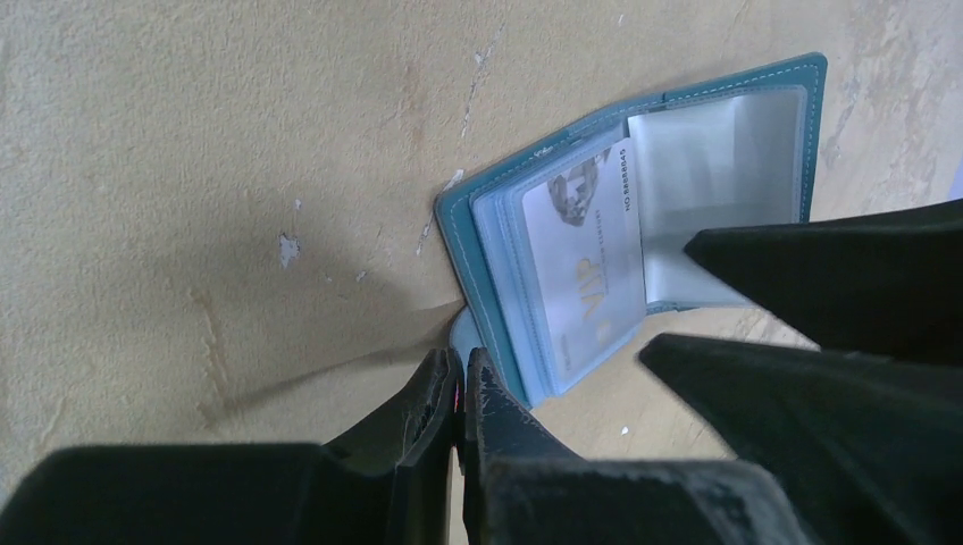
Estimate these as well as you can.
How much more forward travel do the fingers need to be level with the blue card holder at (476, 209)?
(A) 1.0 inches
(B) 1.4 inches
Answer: B
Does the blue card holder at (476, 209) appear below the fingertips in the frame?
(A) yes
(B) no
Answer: B
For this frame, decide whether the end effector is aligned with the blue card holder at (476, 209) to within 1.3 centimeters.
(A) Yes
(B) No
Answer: B
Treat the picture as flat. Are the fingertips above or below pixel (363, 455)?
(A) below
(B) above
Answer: B
